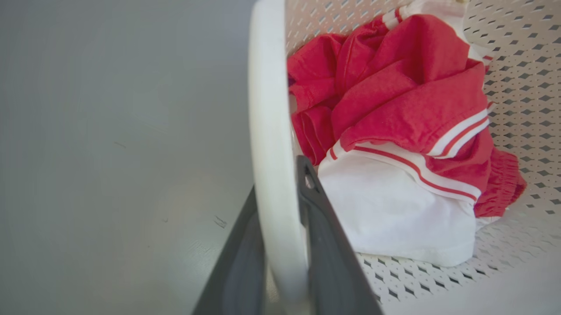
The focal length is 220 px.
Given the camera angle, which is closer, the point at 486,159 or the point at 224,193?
the point at 486,159

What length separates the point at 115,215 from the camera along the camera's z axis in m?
0.304

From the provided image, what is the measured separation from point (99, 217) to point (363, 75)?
1.262 ft

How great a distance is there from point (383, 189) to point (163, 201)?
0.304m

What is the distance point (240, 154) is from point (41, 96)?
292mm

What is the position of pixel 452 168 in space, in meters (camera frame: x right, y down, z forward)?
(0.123, 0.013, 0.148)

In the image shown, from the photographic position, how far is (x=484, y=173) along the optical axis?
151 mm

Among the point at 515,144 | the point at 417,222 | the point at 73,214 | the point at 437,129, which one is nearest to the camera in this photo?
the point at 437,129

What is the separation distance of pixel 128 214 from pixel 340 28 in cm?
36.0

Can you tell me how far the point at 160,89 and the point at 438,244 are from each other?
0.375m

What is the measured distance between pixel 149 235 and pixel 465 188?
0.382m

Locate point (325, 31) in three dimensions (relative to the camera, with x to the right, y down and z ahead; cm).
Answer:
(3.7, -9.4, 16.7)

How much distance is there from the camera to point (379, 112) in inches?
5.50

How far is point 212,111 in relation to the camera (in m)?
0.334

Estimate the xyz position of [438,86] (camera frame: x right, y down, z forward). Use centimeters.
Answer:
(10.1, -4.0, 13.2)

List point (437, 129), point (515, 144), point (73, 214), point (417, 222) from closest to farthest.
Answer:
point (437, 129) → point (417, 222) → point (515, 144) → point (73, 214)

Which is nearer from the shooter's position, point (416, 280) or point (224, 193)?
point (416, 280)

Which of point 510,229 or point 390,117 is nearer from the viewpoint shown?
point 390,117

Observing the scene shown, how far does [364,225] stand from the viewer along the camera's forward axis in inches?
6.23

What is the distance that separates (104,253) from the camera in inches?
11.79

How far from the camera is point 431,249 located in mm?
152

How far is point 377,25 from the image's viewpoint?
0.157 m

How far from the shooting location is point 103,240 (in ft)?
0.983
